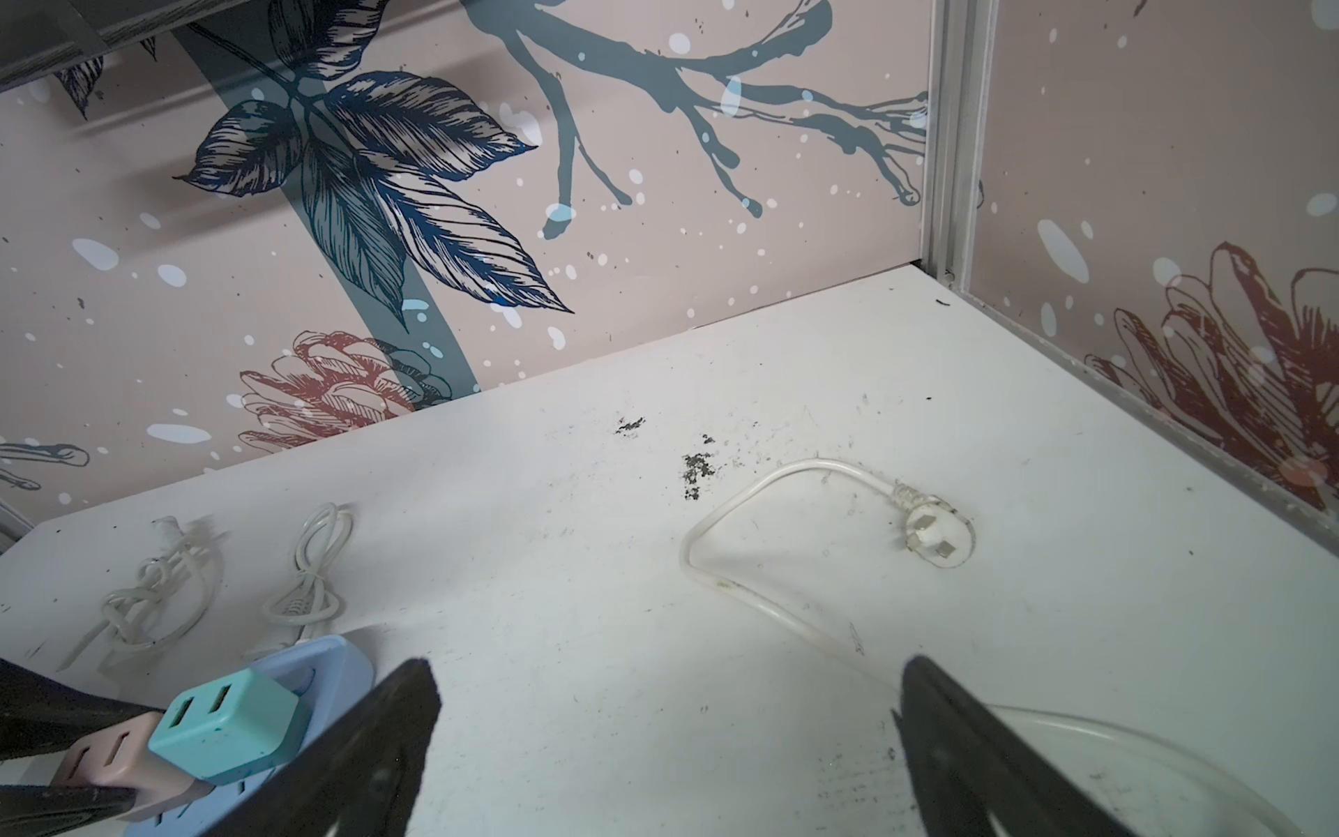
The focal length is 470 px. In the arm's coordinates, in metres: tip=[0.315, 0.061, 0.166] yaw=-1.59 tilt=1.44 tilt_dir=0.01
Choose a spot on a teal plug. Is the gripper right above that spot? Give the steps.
Teal plug: pixel (230, 730)
Going straight down, the gripper lands: below the picture
Error right in the picture ~ -0.227 m
Error up in the picture ~ 0.054 m
Picture right, in the arm's axes = (cos(yaw), sin(yaw)) = (cos(-1.59), sin(-1.59)) = (-0.019, -1.000)
Picture up, in the arm's axes = (-sin(yaw), cos(yaw)) = (1.000, -0.019)
Move = error right * picture right + error up * picture up = -0.227 * (-0.019, -1.000) + 0.054 * (1.000, -0.019) = (0.058, 0.226) m
New position = tip + move = (0.315, 0.061) + (0.058, 0.226) = (0.373, 0.287) m
Distance to move = sqrt(0.058**2 + 0.226**2) = 0.233 m
Lined up (within 0.02 m)? 0.233 >= 0.02, so no
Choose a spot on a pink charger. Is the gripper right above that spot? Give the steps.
Pink charger: pixel (127, 762)
Going straight down, the gripper lands: below the picture
Error right in the picture ~ -0.266 m
Error up in the picture ~ 0.044 m
Picture right, in the arm's axes = (cos(yaw), sin(yaw)) = (cos(-1.59), sin(-1.59)) = (-0.019, -1.000)
Picture up, in the arm's axes = (-sin(yaw), cos(yaw)) = (1.000, -0.019)
Move = error right * picture right + error up * picture up = -0.266 * (-0.019, -1.000) + 0.044 * (1.000, -0.019) = (0.049, 0.265) m
New position = tip + move = (0.315, 0.061) + (0.049, 0.265) = (0.364, 0.326) m
Distance to move = sqrt(0.049**2 + 0.265**2) = 0.269 m
Lined up (within 0.02 m)? 0.269 >= 0.02, so no
